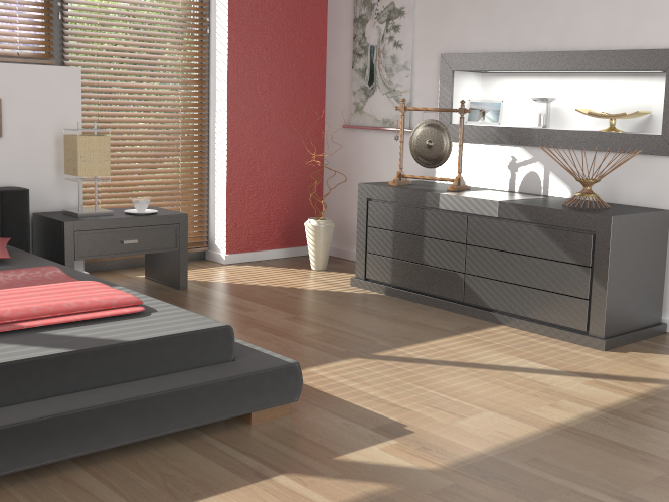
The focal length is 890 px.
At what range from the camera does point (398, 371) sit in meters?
3.58

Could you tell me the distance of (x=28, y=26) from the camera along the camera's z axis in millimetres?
5074

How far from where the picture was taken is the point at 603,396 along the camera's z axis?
331cm

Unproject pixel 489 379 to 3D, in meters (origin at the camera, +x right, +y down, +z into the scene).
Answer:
(0.61, 0.51, 3.49)

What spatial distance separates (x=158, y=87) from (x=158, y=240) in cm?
116

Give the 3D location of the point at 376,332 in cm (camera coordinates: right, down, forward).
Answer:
(20, 38, 418)

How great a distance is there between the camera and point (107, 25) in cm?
528

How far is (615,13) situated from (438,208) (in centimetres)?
133

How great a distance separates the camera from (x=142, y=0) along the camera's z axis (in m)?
5.48

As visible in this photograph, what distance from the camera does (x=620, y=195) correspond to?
4.45m

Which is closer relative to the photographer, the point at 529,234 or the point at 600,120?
the point at 529,234

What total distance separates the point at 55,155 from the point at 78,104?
309 millimetres

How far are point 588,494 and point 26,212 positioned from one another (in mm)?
3302

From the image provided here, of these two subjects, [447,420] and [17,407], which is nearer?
[17,407]

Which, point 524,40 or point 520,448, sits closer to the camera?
point 520,448

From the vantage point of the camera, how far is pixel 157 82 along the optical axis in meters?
5.62

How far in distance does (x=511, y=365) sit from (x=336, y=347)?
76 centimetres

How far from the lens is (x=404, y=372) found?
357cm

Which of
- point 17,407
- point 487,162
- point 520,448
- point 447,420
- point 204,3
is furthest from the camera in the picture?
point 204,3

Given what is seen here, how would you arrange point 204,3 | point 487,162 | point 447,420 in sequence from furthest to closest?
point 204,3
point 487,162
point 447,420

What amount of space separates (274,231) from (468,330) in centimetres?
215

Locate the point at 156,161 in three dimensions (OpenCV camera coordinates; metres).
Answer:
(-1.10, -0.56, 5.62)

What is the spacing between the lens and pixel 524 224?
13.9 feet
